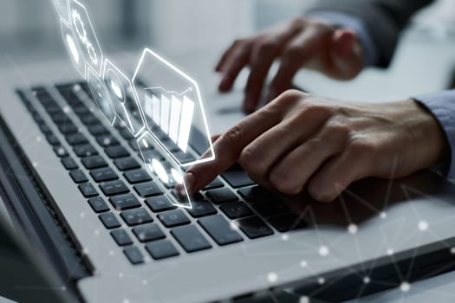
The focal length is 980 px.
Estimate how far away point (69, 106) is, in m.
0.79
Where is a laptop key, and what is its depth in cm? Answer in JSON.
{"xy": [219, 229], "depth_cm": 58.6}
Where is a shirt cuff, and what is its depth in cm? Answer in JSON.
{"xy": [356, 29], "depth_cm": 98.7}
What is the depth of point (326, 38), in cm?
89.3
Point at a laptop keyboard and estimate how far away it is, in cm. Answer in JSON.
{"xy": [147, 197], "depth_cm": 62.4}
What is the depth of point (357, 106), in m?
0.68
